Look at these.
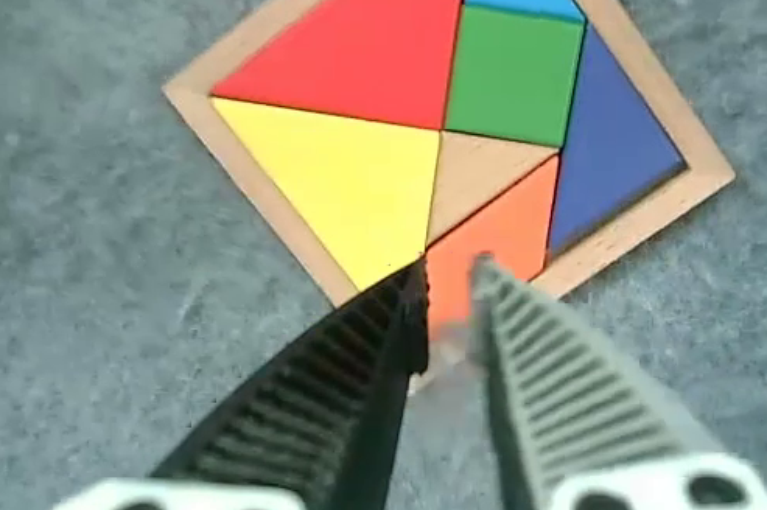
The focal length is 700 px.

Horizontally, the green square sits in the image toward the right.
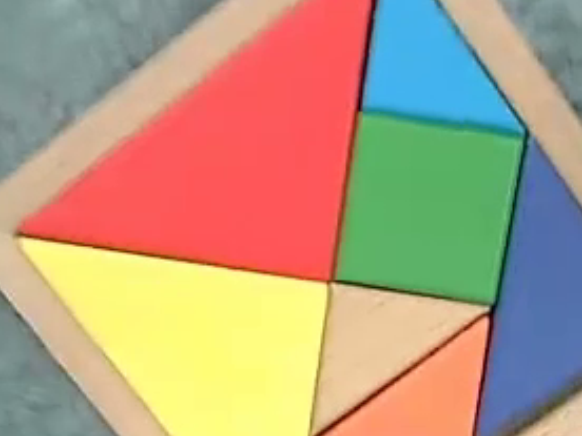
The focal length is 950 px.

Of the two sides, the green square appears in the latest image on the right.
